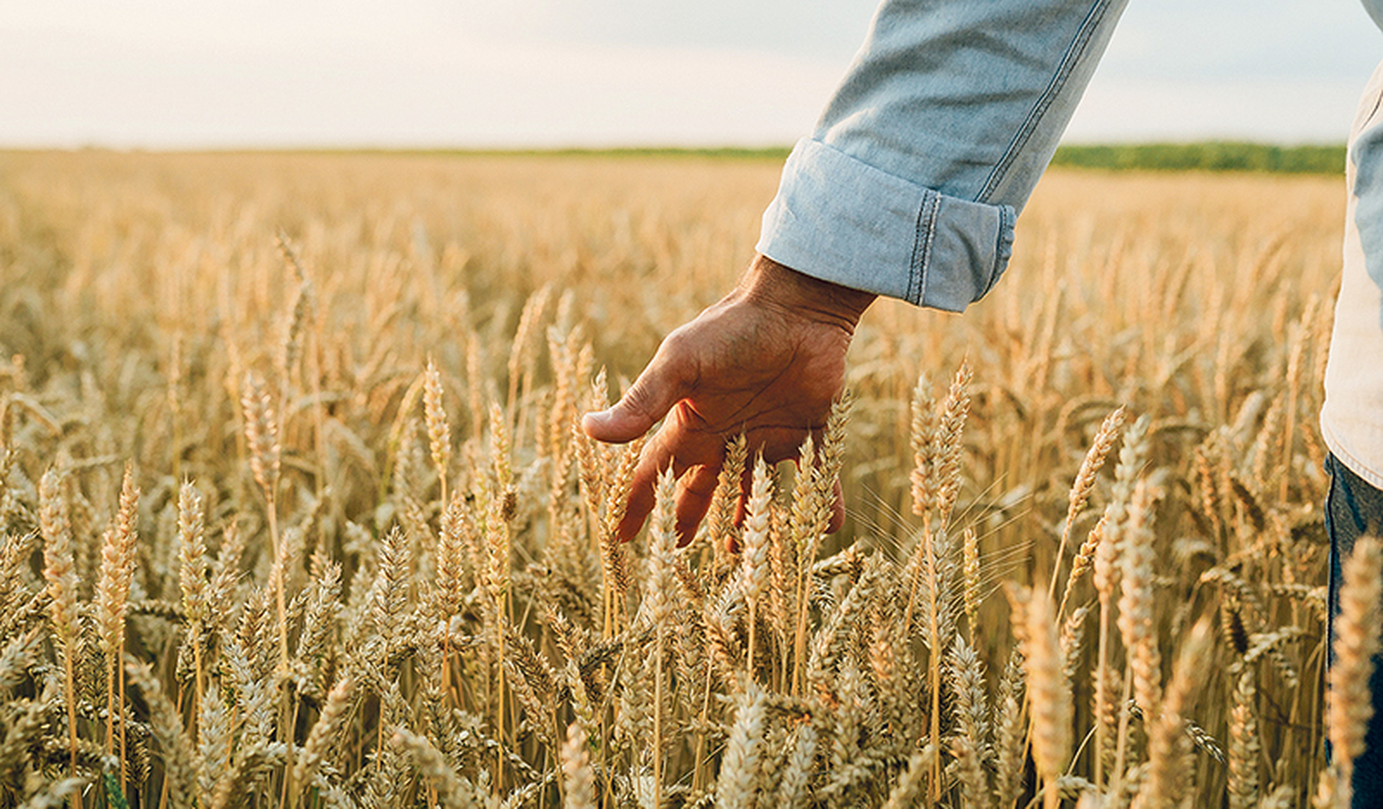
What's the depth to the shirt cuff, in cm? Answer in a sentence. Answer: The shirt cuff has a depth from the camera of 60.4 cm.
